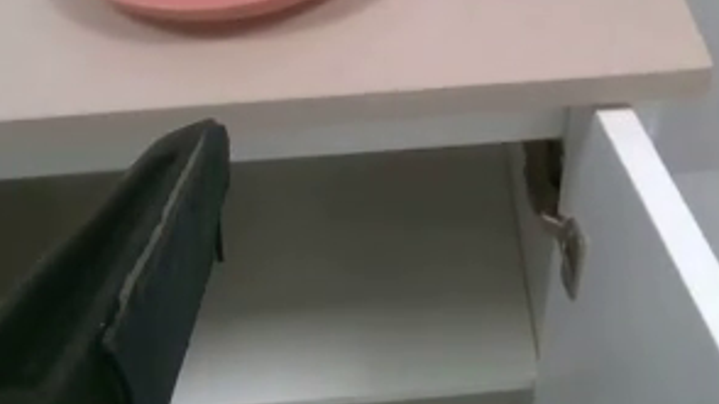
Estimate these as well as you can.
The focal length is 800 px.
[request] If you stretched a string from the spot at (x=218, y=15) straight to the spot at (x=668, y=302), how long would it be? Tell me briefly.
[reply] I'd say 226 mm.
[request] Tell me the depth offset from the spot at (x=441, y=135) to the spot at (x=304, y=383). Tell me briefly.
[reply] Looks like 267 mm.
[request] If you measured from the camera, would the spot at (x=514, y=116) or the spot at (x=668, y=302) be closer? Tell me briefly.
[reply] The spot at (x=668, y=302), I think.
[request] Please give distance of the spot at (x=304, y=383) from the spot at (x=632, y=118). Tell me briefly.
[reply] Somewhere around 391 mm.
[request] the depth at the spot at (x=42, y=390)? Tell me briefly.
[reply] Roughly 80 mm.
